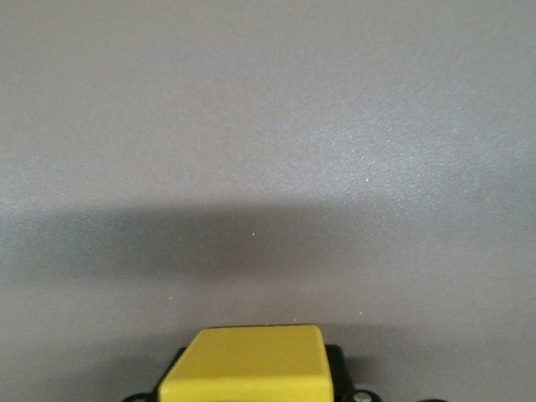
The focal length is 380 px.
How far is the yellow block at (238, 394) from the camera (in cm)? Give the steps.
True size ≈ 5.1 cm
Edge pixels: (158, 394), (333, 394)
Size in the image = 333 − 158 = 175 px
Depth = focal length × true size ÷ size in the image = 380 × 5.1 ÷ 175 = 11.1 cm
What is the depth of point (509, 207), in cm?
14.4
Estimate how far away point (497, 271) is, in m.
0.146
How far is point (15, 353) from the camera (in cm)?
15.4
